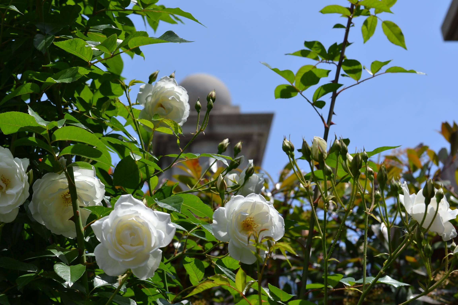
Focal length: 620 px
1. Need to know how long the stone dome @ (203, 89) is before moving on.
Roughly 0.42 m.
